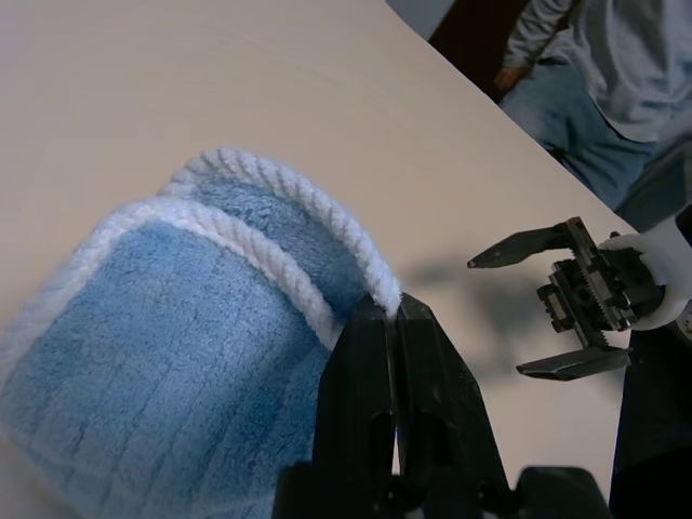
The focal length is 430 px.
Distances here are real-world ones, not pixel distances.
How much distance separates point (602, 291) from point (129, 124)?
0.350 m

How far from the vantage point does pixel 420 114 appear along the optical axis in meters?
0.531

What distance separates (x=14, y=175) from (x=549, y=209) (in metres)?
0.553

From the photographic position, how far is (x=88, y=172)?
0.888 feet

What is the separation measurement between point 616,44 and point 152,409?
3.721 feet

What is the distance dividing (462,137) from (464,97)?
0.113m

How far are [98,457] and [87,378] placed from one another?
0.065 feet

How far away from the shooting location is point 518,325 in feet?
1.272

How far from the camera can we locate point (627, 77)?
2.996ft

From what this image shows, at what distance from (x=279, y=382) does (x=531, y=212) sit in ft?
1.593

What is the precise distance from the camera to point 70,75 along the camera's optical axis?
1.011 feet

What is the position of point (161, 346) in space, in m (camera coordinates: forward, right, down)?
(0.113, -0.050, 0.023)

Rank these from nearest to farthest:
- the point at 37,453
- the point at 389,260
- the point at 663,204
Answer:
the point at 37,453
the point at 389,260
the point at 663,204

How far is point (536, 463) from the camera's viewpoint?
309 mm

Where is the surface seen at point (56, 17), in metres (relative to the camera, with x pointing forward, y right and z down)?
(0.333, -0.230, -0.193)

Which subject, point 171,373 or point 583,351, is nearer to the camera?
point 171,373

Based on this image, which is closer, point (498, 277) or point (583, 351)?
point (583, 351)

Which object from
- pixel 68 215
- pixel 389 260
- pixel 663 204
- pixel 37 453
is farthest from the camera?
pixel 663 204

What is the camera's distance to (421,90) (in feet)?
1.875

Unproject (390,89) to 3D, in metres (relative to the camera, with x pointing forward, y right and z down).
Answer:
(0.533, 0.055, -0.217)

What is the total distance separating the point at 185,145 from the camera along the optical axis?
1.057 ft

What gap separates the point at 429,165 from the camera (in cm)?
47.2

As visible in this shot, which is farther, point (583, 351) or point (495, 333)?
point (495, 333)
